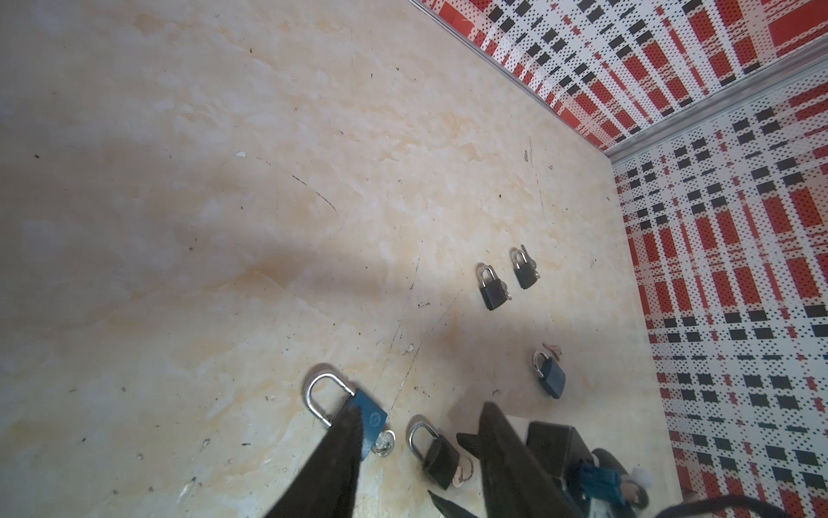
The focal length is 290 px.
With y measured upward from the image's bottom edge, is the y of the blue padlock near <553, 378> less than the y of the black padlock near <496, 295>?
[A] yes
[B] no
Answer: A
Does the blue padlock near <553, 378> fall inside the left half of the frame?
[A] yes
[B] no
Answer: B
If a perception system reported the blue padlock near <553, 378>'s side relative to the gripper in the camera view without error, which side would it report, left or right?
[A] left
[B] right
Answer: B
